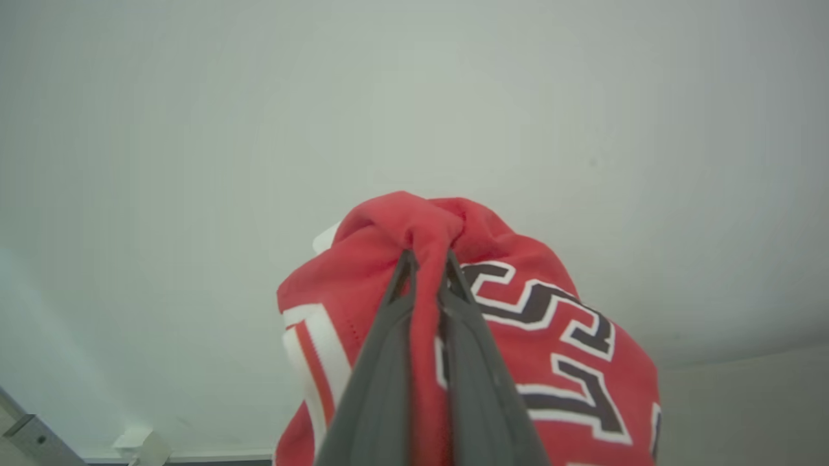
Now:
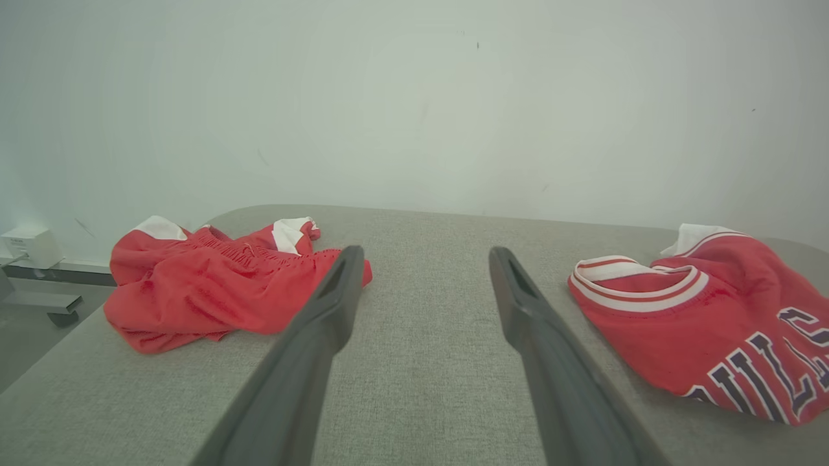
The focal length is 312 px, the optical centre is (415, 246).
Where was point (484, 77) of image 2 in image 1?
[592, 209]
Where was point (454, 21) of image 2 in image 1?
[545, 158]
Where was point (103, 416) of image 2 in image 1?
out of view
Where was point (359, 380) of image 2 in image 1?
out of view
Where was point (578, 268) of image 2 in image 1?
out of view
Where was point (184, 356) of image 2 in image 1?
out of view
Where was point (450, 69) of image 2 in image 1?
[548, 210]
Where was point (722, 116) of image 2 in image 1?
out of view
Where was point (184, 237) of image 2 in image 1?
out of view
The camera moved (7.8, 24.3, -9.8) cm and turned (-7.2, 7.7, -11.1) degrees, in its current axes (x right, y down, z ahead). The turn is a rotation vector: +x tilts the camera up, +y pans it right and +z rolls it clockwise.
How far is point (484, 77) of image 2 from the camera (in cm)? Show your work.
Match in image 1: (592, 209)
Lens distortion: small
Corrected for the turn = (592, 209) rotated by (7.2, -7.7, 11.1) degrees = (550, 202)
Parallax in y = 202 - 77 = 125 px
Pixels from centre = 202 - 246 = -44 px
Depth = (focal length * move down - pixels from centre * move ahead) / parallax = (312 * 24.3 - (-44) * (-9.8)) / 125 = (7581.6 - 431.2) / 125 = 7150.4 / 125 = 57.2 cm
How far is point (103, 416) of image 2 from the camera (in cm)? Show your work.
Match in image 1: out of view, so can't triangulate
Depth: about 20.0 cm
